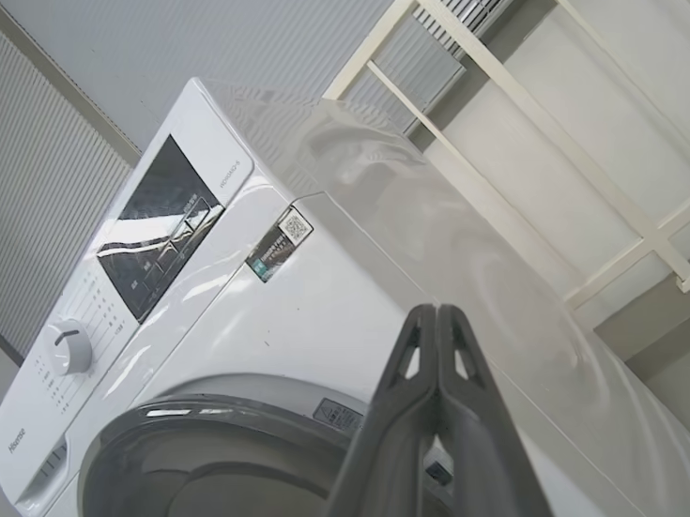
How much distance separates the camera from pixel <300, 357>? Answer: 37.4 centimeters
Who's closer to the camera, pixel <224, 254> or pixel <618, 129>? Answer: pixel <224, 254>
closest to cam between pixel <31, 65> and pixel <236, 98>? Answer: pixel <236, 98>
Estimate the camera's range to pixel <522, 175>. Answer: 99.6 centimeters
